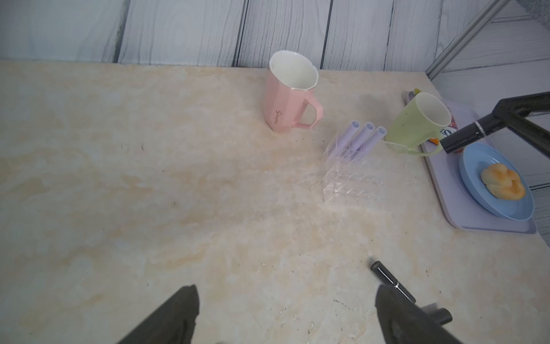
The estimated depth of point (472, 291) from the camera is 0.357 m.
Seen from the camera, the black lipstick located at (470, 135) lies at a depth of 0.221 m.
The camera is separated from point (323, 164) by 0.386 m.
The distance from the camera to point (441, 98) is 0.612 m.
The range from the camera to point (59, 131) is 0.284 m.
